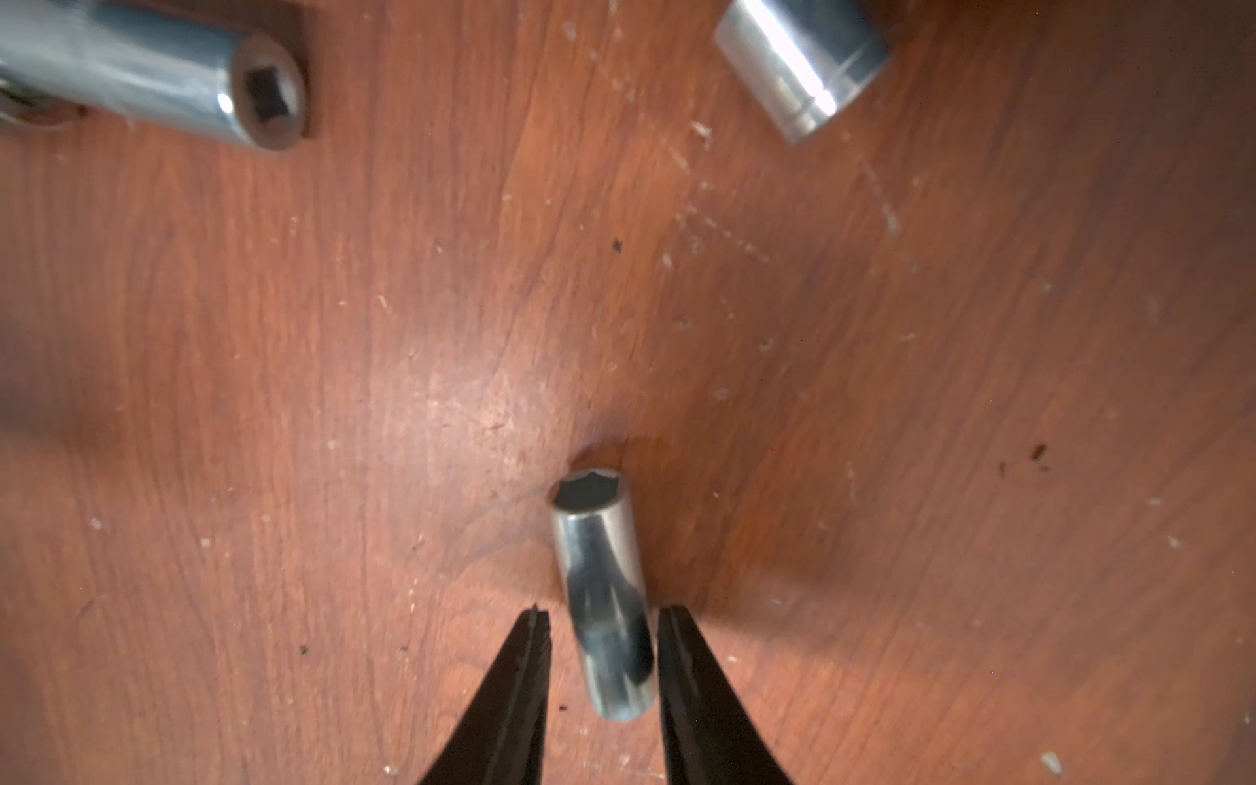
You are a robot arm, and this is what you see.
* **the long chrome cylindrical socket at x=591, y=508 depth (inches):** 3
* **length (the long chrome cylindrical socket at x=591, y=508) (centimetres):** 5
